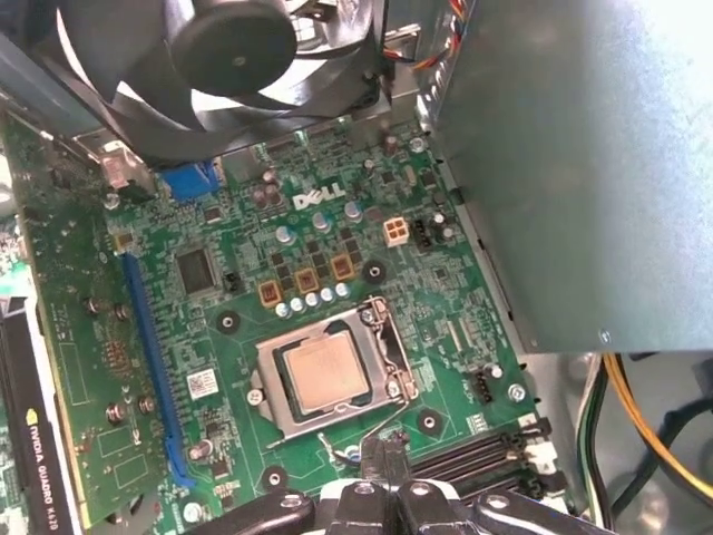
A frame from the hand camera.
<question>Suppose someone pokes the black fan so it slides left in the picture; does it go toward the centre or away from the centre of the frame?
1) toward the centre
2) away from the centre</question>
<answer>2</answer>
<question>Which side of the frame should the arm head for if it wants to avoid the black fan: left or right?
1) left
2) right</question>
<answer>2</answer>
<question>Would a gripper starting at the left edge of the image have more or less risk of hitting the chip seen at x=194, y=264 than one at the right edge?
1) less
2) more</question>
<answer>2</answer>
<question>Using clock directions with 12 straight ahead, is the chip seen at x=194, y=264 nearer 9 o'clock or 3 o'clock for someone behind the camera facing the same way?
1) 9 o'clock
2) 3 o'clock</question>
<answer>1</answer>
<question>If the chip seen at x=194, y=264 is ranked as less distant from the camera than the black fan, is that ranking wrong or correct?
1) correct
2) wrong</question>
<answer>2</answer>
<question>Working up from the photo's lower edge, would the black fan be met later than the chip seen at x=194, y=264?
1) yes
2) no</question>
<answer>1</answer>
